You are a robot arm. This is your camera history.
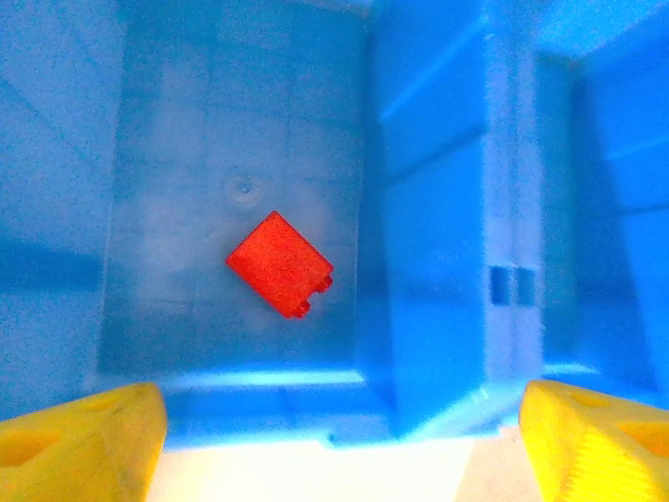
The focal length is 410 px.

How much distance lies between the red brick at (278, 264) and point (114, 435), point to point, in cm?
distance from the red brick at (278, 264) to point (114, 435) is roughly 11.1 centimeters

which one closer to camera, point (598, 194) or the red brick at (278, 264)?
Between point (598, 194) and the red brick at (278, 264), the one more in the foreground is the red brick at (278, 264).

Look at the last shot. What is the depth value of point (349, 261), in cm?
Judging by eye, point (349, 261) is 22.3 centimeters from the camera.

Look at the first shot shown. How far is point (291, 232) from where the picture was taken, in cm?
Measured from the camera, point (291, 232) is 18.4 centimeters away.

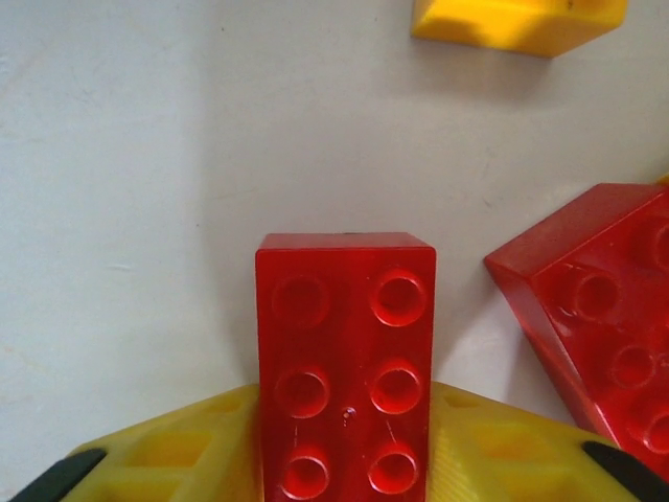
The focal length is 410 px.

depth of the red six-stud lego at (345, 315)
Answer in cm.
The red six-stud lego at (345, 315) sits 6.9 centimeters from the camera.

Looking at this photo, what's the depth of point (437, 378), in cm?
The distance between the lens and point (437, 378) is 9.7 centimeters.

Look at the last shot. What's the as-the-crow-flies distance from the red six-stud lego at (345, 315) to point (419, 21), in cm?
The actual distance between the red six-stud lego at (345, 315) and point (419, 21) is close to 5.6 centimeters.

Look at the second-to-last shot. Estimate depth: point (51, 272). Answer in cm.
The depth of point (51, 272) is 13.5 centimeters.

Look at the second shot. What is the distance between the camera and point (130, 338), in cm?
The distance between the lens and point (130, 338) is 9.0 centimeters.

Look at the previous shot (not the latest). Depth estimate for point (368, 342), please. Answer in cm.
Point (368, 342) has a depth from the camera of 20.2 centimeters.

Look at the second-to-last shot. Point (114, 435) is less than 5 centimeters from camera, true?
no

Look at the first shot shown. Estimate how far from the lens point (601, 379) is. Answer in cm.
Seen from the camera, point (601, 379) lies at a depth of 23.9 centimeters.

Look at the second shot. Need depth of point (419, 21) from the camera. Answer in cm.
From the lens, point (419, 21) is about 7.6 centimeters away.

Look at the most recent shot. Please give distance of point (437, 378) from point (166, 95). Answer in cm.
The Euclidean distance from point (437, 378) to point (166, 95) measures 8.6 centimeters.

